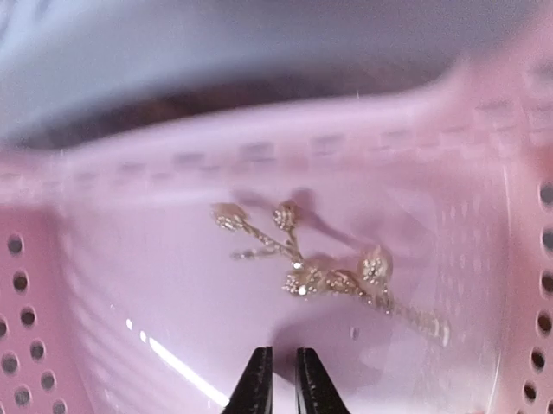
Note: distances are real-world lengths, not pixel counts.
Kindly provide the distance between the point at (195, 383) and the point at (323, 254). 2.8 inches.
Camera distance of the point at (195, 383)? 3.9 inches.
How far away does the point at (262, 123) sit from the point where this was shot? 3.8 inches.
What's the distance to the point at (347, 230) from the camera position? 3.6 inches.
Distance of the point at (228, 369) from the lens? 3.8 inches.
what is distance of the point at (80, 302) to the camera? 4.1 inches.
